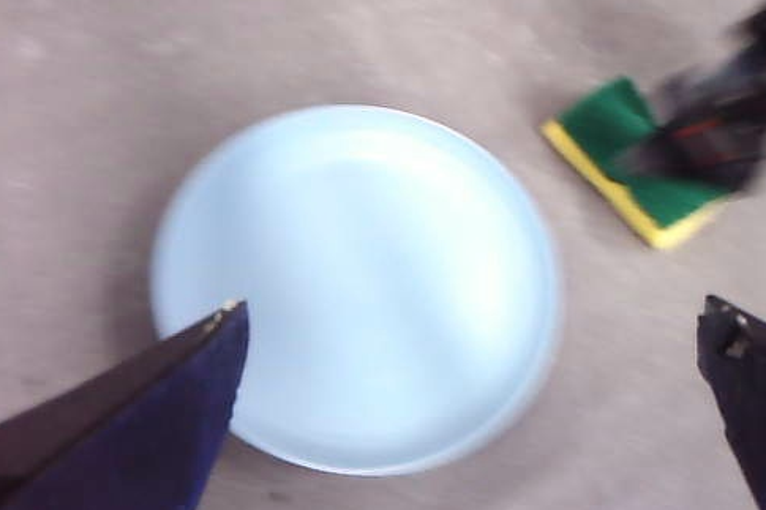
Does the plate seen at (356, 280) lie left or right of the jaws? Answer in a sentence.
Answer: The side of the gripper that the plate seen at (356, 280) is on is the left.
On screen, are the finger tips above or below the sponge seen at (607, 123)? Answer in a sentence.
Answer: The finger tips appear below the sponge seen at (607, 123) in the photo.
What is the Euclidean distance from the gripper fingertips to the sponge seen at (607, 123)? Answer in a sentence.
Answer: From the end effector fingertips to the sponge seen at (607, 123) it is 0.329 metres.
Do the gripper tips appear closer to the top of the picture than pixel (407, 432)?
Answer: Yes.
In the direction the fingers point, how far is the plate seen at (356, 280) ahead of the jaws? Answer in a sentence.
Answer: The approach-axis offset between the TCP and the plate seen at (356, 280) is 0.224 metres.
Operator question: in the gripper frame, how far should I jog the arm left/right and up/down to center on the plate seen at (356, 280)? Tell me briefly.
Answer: Shift 0.063 metres left and 0.113 metres down.
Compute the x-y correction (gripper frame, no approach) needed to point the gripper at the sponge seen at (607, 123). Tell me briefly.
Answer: You'd move 0.082 metres right and 0.053 metres down.
